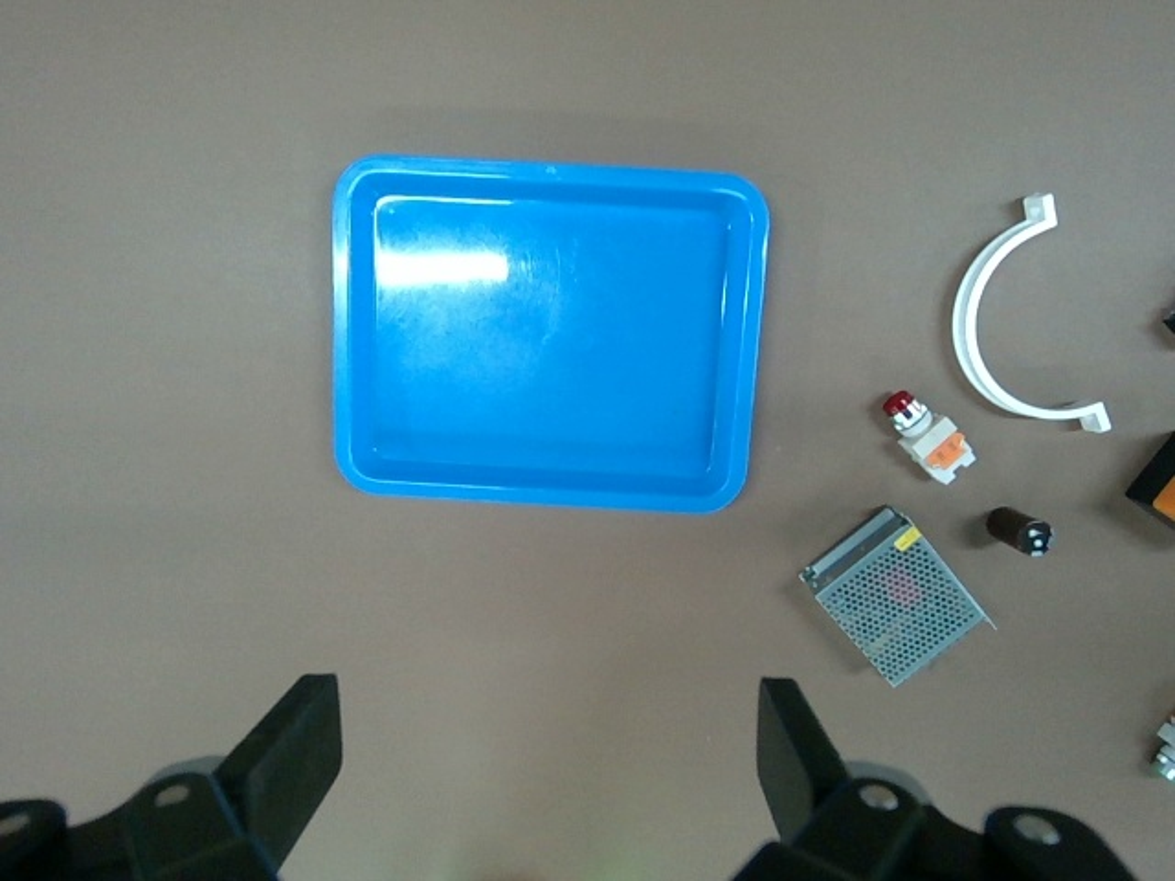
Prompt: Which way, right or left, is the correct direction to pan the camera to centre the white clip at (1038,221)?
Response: Right

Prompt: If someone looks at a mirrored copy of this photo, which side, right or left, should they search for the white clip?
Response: Left

